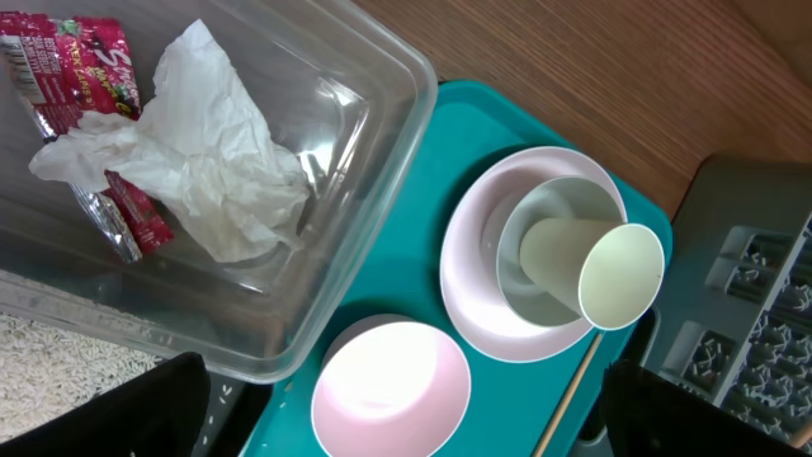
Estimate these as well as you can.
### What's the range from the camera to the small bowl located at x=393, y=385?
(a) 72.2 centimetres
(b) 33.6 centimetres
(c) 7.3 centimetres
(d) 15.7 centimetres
(b) 33.6 centimetres

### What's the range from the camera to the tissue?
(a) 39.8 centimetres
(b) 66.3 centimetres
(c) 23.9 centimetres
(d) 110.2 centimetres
(c) 23.9 centimetres

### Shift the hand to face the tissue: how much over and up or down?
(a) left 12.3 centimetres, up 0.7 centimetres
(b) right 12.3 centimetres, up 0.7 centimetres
(a) left 12.3 centimetres, up 0.7 centimetres

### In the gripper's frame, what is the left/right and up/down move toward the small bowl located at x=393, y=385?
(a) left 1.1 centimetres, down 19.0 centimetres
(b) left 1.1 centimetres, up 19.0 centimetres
(a) left 1.1 centimetres, down 19.0 centimetres

